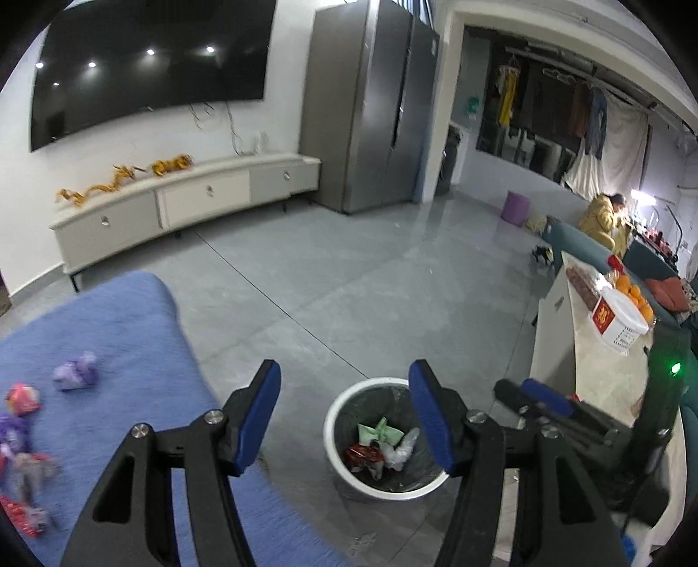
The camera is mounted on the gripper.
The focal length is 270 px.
> Tell me the distance from the viewpoint to the green wrapper at (378, 432). (Unit: m)
0.55
> Work out how far the grey fridge at (371, 109) is from the camera's viewpoint. (Unit: m)
1.47
> From where this photo was taken, how far away is the white trash bin at (334, 454)? (Unit: m)
0.37
> How far does the white trash bin at (334, 454) sit from the low TV cabinet at (188, 205)? (Unit: m)
1.45
> how much farther is the surface at (426, 139) compared to the red wrapper at (362, 454)
(Unit: m)
1.59
